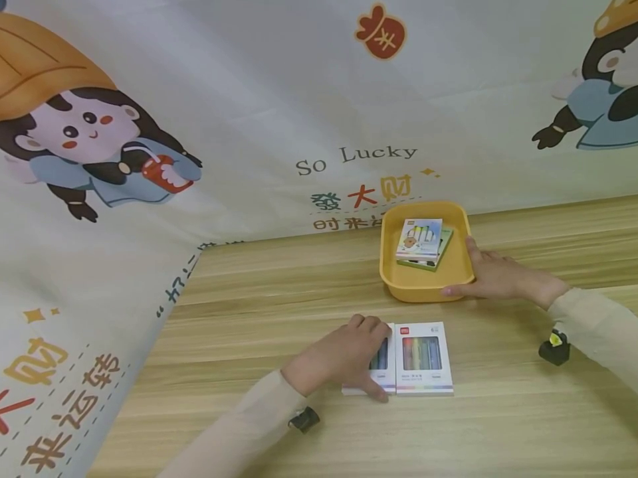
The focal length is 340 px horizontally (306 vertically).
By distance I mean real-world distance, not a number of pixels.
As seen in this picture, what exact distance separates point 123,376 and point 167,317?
13.1 centimetres

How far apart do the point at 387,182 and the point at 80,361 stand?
600 mm

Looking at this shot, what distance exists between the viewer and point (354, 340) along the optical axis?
469 millimetres

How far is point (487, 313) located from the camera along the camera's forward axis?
535 millimetres

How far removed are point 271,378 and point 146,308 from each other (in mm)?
403

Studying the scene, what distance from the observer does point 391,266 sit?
658 mm

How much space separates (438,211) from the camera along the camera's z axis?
0.678 metres

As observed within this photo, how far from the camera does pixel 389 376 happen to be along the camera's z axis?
19.47 inches

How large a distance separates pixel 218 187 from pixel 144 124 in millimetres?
162

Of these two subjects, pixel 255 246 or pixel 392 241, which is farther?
pixel 255 246

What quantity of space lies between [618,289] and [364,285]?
41.9cm

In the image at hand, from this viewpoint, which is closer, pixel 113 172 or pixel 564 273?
pixel 564 273

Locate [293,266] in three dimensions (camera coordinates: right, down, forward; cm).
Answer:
(-5.3, 6.6, 76.5)

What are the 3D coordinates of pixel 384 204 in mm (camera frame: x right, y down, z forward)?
(136, -79, 695)

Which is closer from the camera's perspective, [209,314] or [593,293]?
[593,293]

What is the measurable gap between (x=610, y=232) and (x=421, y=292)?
1.255 feet

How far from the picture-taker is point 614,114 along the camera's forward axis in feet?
1.478

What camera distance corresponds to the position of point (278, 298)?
69.6 centimetres

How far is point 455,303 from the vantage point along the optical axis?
22.06 inches

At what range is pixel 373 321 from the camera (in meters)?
0.524

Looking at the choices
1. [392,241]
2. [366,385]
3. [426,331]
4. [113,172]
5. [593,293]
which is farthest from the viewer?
[392,241]

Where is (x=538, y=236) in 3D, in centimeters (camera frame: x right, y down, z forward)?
(42.6, -0.6, 62.1)

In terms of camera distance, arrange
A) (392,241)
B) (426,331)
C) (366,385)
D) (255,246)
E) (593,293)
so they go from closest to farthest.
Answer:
1. (593,293)
2. (366,385)
3. (426,331)
4. (392,241)
5. (255,246)
